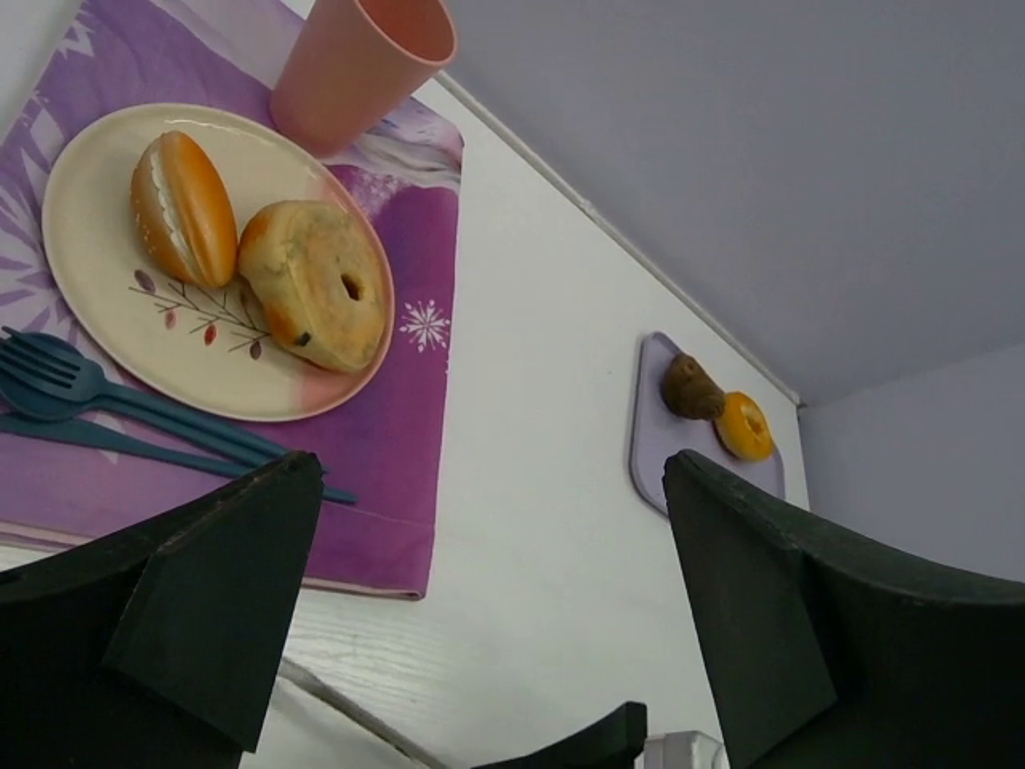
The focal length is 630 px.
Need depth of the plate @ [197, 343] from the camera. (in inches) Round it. It's about 14 in away.
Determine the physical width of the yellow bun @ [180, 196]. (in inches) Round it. Just about 2 in.
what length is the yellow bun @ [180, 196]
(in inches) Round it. That's around 3 in.
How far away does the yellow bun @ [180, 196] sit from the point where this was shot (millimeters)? The depth is 317 mm.
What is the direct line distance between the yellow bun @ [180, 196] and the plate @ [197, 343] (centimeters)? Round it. 8 cm or so.
